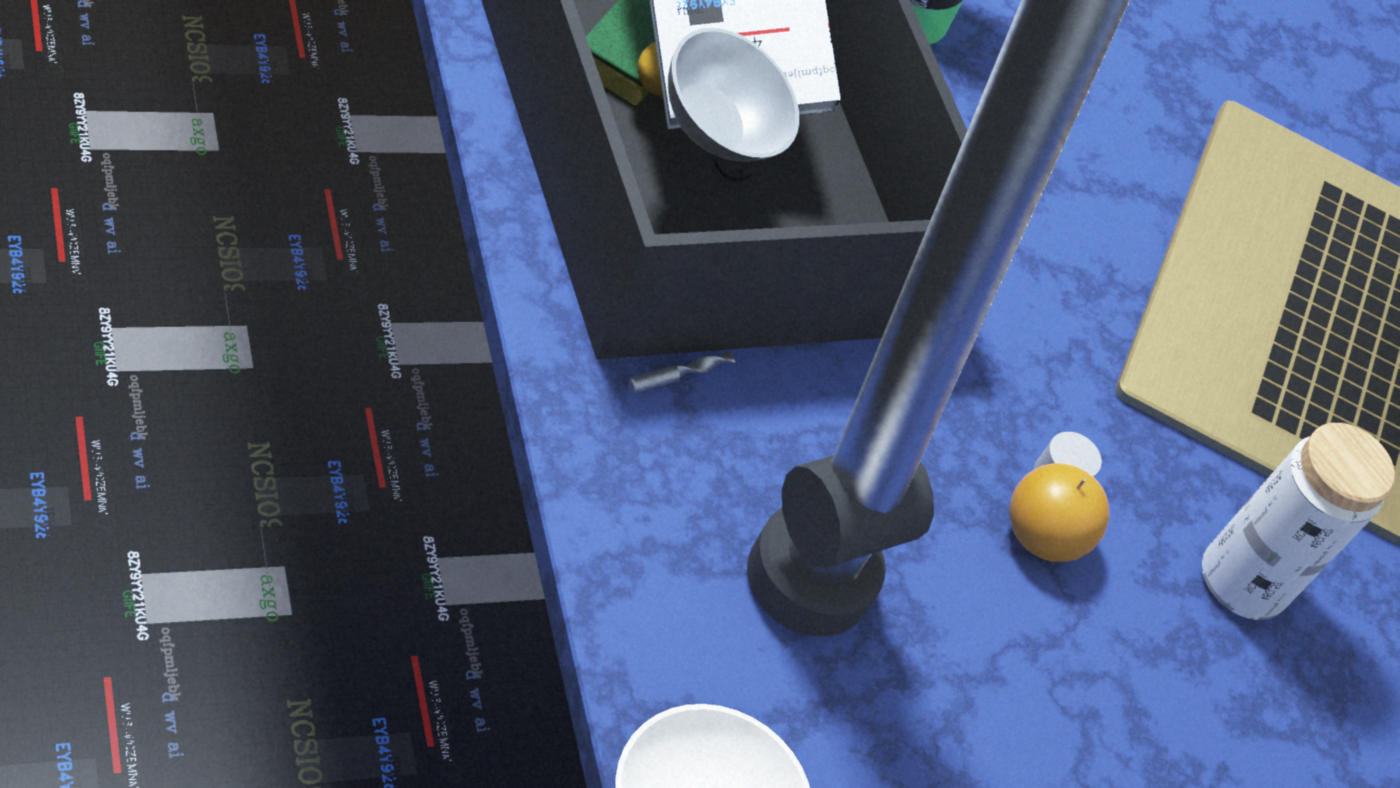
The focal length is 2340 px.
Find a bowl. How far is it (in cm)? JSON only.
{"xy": [731, 96], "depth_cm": 158.9}
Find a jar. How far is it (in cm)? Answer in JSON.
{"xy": [1298, 520], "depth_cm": 147.7}
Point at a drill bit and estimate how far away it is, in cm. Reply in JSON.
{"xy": [676, 372], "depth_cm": 153.3}
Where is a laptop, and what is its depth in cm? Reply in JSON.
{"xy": [1275, 303], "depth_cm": 173.2}
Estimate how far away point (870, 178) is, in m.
1.698
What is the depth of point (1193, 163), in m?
1.813
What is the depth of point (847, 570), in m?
1.425
